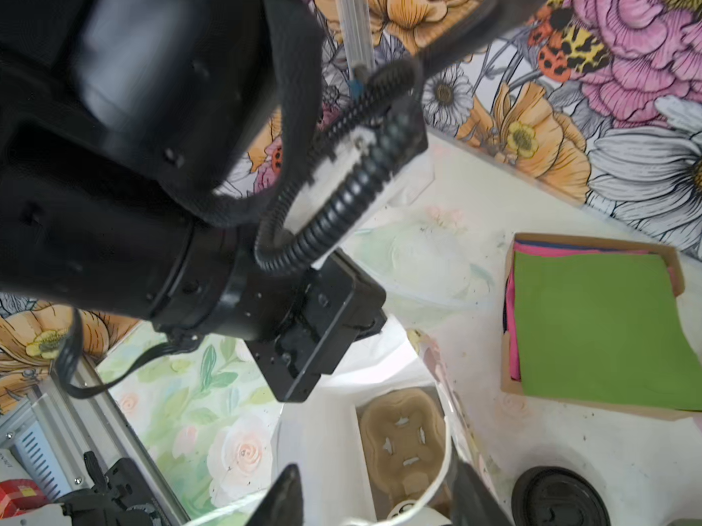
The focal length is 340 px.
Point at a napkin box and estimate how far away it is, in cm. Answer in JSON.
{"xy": [597, 325], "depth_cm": 43.1}
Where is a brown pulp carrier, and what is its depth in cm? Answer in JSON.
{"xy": [400, 440], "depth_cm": 43.2}
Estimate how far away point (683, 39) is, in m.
0.364
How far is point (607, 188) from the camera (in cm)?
53.7
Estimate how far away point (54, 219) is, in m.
0.094
